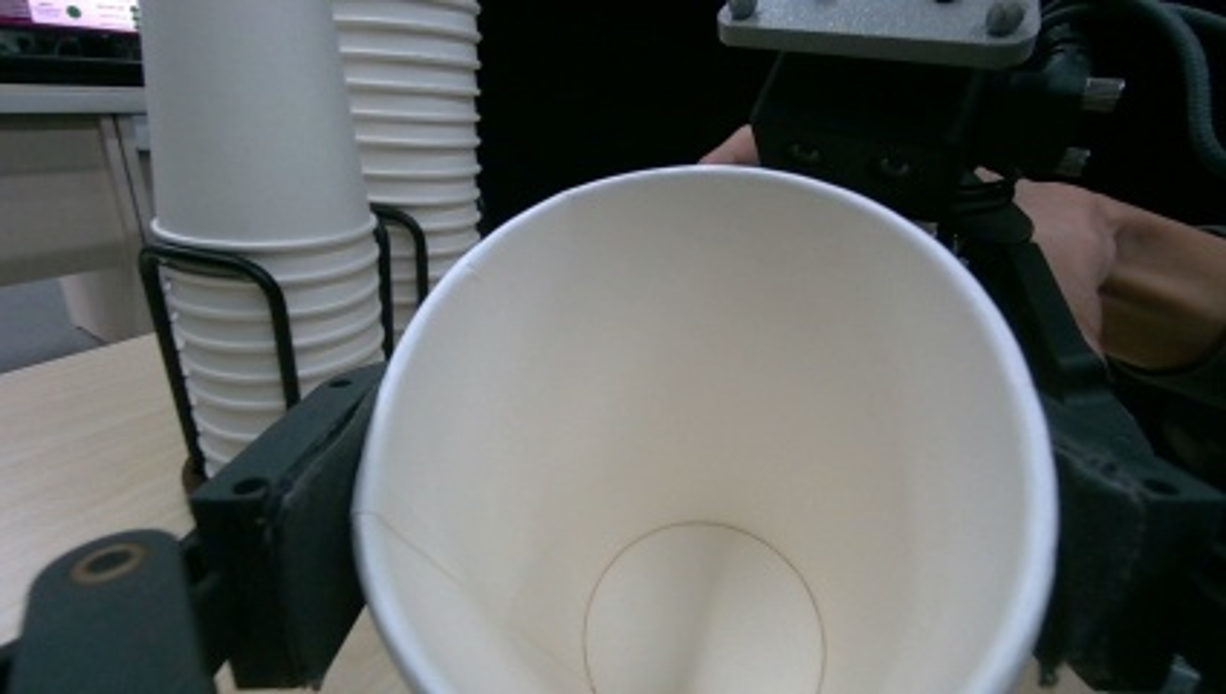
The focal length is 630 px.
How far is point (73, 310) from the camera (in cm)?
170.4
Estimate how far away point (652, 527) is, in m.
0.142
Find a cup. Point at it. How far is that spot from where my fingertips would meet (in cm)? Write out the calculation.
Where the fingertips would meet: at (667, 389), depth ≈ 11.4 cm
Cup: at (695, 435), depth ≈ 12.9 cm
Ahead = object depth − fingertip depth = 12.9 − 11.4 = 1.5 cm
Right of the fingertips ≈ 0.7 cm
Down from the fingertips ≈ 1.0 cm
Straight-line distance = √(ahead² + right² + down²) = √(1.5² + 0.7² + 1.0²) = 1.9 cm
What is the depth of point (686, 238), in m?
0.098
